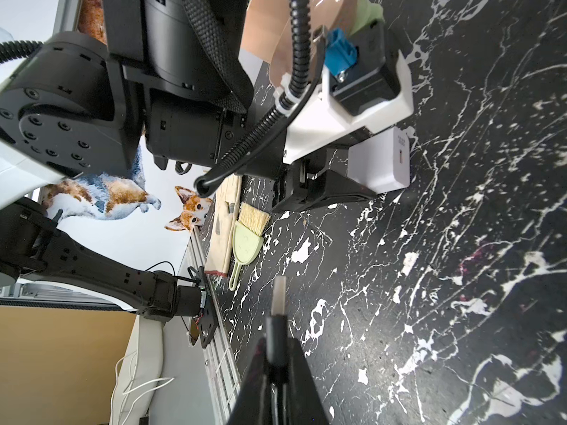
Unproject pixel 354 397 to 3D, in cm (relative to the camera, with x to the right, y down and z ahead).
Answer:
(6.5, 15.7, 21.4)

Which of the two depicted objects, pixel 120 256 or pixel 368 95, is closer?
pixel 368 95

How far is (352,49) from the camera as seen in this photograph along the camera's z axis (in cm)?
13.9

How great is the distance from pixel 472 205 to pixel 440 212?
2.1 centimetres

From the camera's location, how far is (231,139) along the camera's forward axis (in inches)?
6.96

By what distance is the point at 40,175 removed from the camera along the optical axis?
16.7 cm

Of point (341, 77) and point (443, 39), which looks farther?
point (443, 39)

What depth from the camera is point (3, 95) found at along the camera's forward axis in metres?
0.130

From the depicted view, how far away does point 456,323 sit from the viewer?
16.8cm

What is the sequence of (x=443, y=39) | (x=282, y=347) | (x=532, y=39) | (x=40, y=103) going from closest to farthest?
(x=282, y=347), (x=40, y=103), (x=532, y=39), (x=443, y=39)

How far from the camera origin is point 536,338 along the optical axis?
0.449 feet

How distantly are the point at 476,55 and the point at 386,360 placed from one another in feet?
0.828

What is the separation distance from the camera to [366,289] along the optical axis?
0.232 meters

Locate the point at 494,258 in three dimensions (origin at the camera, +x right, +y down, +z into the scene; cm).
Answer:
(14.2, 2.9, 16.1)

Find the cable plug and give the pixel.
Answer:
(278, 298)

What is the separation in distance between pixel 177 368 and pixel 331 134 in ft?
2.271

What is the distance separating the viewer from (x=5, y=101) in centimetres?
13.1

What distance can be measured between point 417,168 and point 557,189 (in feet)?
0.294
